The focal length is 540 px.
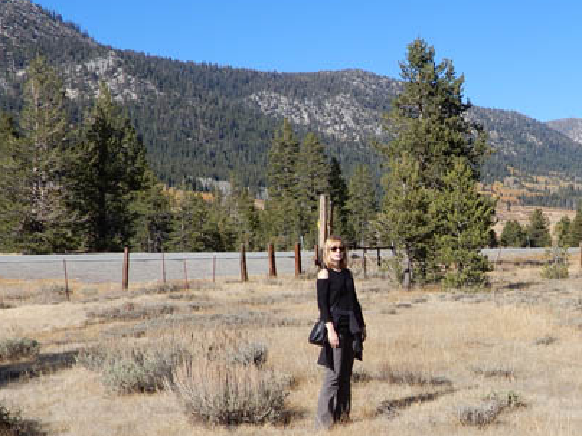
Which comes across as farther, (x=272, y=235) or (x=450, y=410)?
(x=272, y=235)

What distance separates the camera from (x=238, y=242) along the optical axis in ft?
217

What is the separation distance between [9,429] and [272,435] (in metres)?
2.72

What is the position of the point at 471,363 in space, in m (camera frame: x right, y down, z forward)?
(2.97, 2.39, 8.63)

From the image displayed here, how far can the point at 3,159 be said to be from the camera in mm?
41766

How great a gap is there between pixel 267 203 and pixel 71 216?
86.8 ft

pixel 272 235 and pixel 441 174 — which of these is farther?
pixel 272 235

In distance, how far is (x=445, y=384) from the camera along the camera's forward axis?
7.30m

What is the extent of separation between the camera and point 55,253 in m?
40.6

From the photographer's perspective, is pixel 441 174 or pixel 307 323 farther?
pixel 441 174

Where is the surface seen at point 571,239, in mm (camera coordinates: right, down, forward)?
(34477, 2660, 63207)

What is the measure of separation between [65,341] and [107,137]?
3913 cm

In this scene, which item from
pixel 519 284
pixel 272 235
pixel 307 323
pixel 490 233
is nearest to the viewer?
pixel 307 323

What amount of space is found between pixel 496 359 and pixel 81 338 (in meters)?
8.99

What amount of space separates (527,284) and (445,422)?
2138cm

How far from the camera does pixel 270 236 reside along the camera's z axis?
203ft

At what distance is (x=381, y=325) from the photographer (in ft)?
41.4

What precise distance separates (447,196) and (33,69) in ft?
110

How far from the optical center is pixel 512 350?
9630 mm

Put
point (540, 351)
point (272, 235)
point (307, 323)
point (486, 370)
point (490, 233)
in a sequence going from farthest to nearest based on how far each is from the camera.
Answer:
point (272, 235), point (490, 233), point (307, 323), point (540, 351), point (486, 370)

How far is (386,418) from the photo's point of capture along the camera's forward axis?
19.0 ft

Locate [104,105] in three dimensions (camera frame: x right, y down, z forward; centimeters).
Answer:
(-1628, -997, 5084)

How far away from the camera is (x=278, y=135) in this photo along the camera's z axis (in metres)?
61.4
